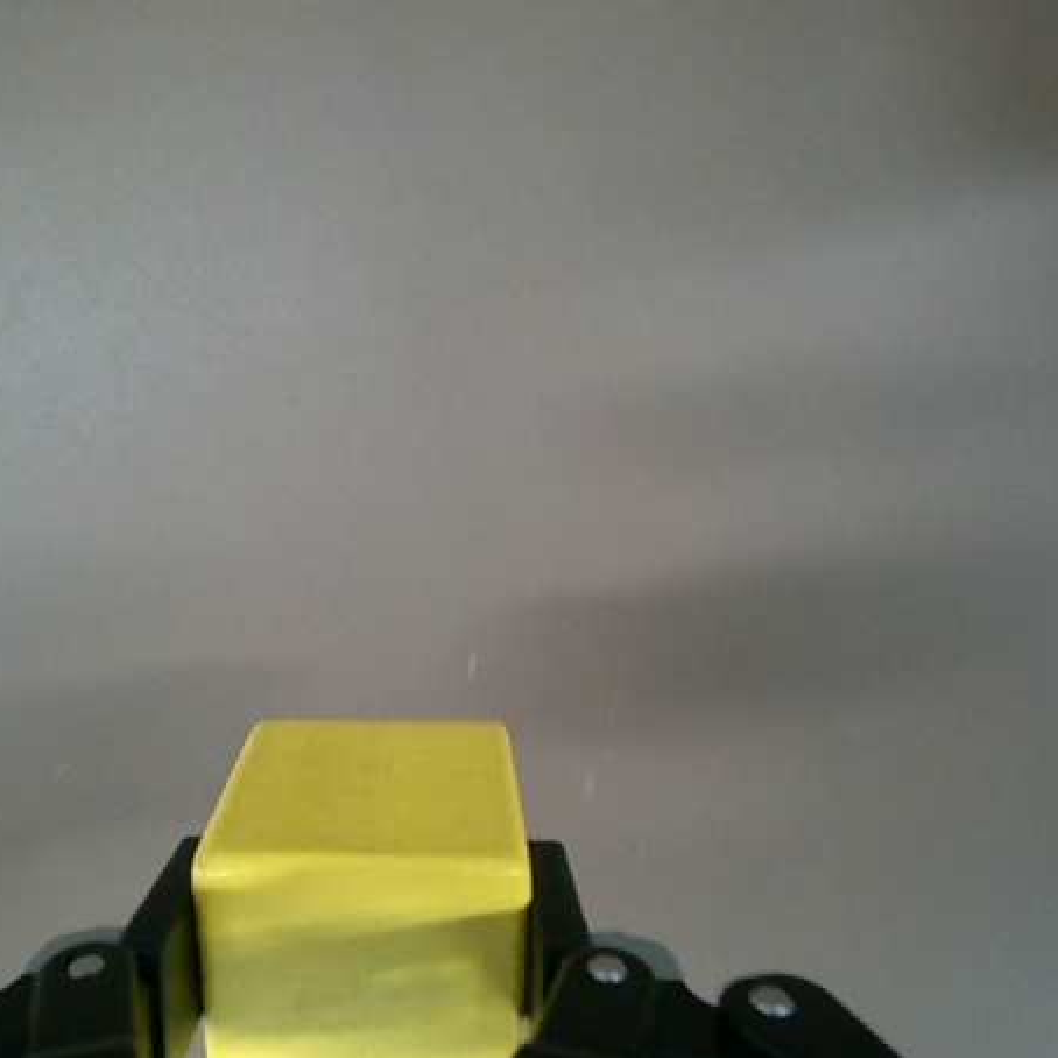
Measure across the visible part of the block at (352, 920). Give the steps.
Real size ≈ 4.7 cm
Edge pixels: (199, 920), (525, 920)
Size in the image = 525 − 199 = 326 px
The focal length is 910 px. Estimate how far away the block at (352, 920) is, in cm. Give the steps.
Depth = focal length × real size / size in the image = 910 × 4.7 / 326 = 13.1 cm
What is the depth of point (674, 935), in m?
0.365
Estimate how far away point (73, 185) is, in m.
0.310
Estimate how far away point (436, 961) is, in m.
0.130
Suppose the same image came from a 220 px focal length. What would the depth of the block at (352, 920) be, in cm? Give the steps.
Depth = focal length × real size / size in the image = 220 × 4.7 / 326 = 3.2 cm
